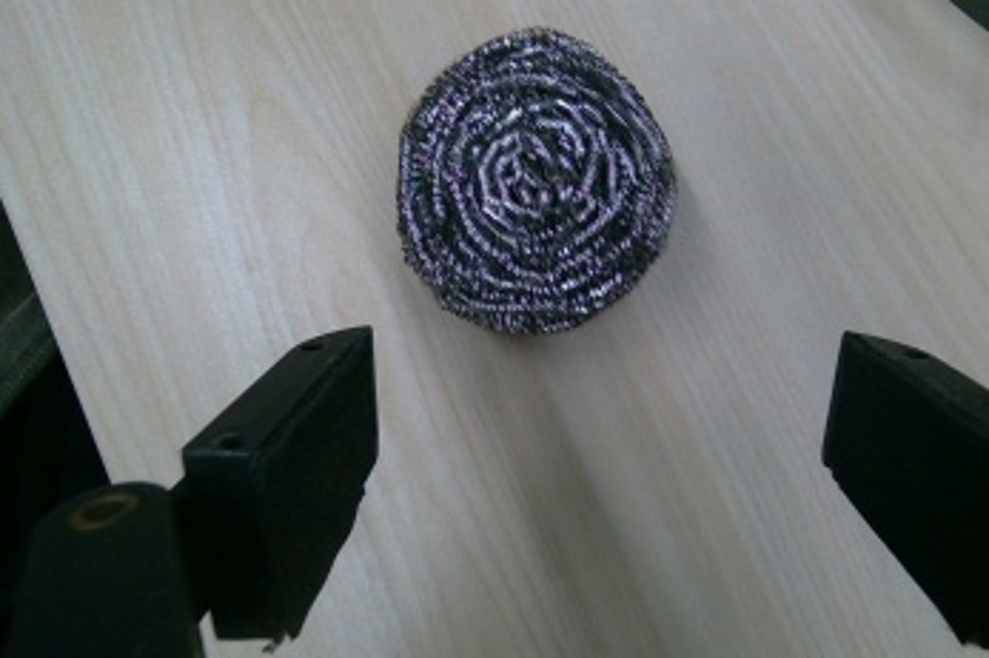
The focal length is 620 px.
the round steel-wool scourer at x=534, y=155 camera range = 0.120 m.
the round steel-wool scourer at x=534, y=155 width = 0.056 m.
